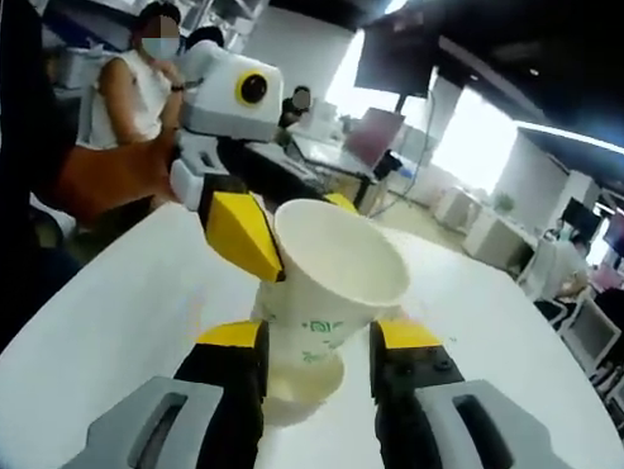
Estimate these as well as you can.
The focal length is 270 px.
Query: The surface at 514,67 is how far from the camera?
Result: 247.7 cm.
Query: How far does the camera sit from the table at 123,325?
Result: 22.9 cm.
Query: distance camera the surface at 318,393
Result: 14.8 cm.
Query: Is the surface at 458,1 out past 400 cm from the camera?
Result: No.
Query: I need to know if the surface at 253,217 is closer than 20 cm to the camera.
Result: Yes.
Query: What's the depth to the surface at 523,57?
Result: 207.6 cm.
